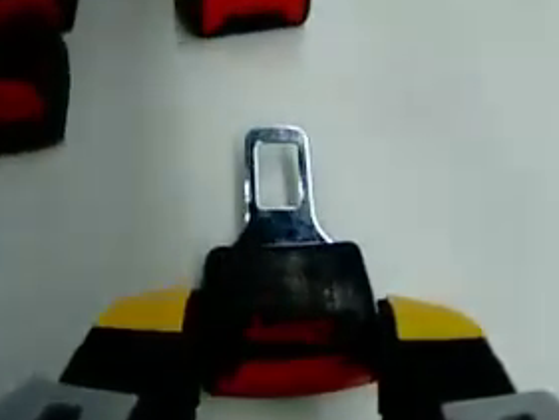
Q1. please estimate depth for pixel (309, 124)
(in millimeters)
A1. 158 millimeters from the camera.

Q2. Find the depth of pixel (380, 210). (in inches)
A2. About 6.0 inches from the camera.

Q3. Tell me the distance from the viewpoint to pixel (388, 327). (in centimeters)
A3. Close to 10.2 centimeters.

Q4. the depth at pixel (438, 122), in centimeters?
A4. Maybe 16.3 centimeters.

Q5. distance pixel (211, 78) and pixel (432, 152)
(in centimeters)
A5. I'd say 9.4 centimeters.

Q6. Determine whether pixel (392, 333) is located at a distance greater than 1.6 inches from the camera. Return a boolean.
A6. True

